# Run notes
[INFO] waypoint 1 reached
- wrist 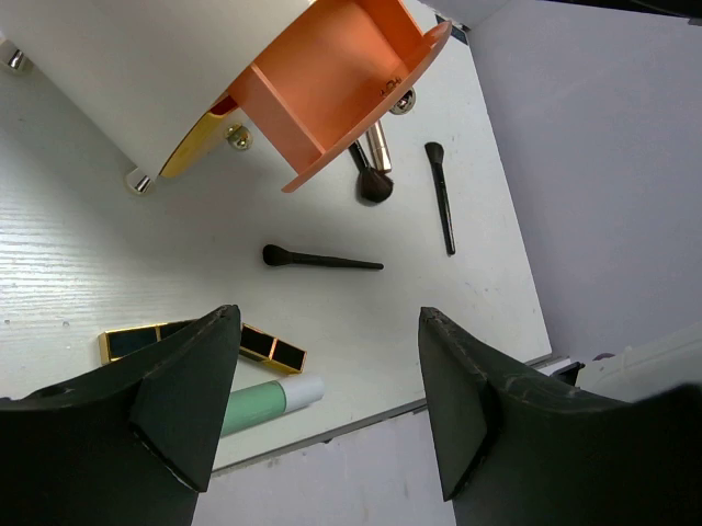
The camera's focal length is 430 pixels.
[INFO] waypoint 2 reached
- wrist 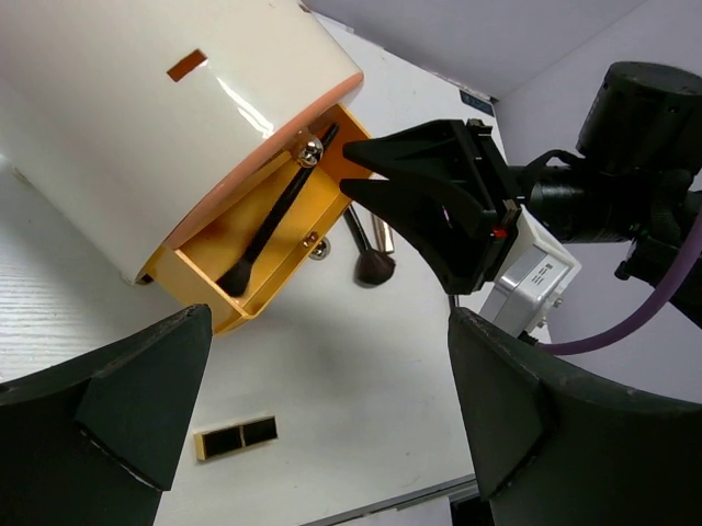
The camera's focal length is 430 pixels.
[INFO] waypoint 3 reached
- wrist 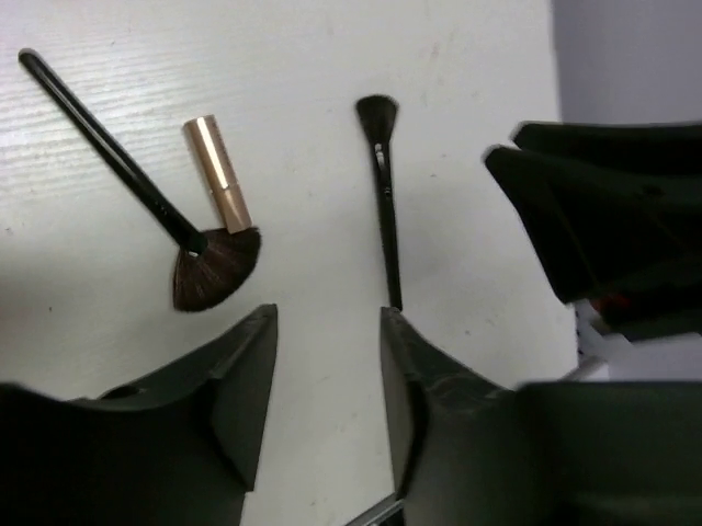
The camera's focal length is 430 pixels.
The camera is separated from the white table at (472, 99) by 16 in.
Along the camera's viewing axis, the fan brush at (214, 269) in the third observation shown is 12 in out.
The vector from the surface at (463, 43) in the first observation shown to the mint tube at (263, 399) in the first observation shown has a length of 34 in.
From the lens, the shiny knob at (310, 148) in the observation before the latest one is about 12 in away.
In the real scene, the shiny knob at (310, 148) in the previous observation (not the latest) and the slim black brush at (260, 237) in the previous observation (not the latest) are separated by 4 in, point to point.
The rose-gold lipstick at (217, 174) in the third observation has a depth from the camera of 11 in.
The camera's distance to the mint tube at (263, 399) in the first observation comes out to 15 in.
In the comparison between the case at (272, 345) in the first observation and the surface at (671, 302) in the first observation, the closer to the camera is the case at (272, 345) in the first observation.
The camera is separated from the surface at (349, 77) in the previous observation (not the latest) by 11 in.
